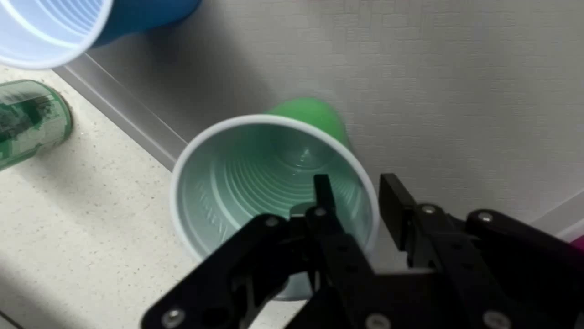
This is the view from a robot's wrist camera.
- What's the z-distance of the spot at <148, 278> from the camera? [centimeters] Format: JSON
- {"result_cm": 33.5}
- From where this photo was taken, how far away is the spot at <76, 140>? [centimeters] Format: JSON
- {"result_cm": 28.6}
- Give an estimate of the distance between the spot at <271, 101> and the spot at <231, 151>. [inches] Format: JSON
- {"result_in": 2.7}
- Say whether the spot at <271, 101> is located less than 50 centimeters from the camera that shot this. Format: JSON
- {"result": true}
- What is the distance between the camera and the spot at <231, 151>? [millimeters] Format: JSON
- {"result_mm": 194}
